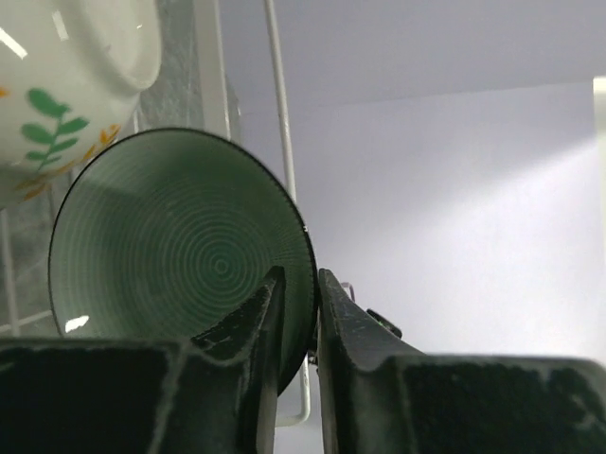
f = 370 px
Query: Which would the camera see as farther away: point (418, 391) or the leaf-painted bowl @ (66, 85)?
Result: The leaf-painted bowl @ (66, 85).
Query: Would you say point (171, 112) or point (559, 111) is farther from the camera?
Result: Point (559, 111).
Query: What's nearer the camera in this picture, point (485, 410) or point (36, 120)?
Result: Point (485, 410).
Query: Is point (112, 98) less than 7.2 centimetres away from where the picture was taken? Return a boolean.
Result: False
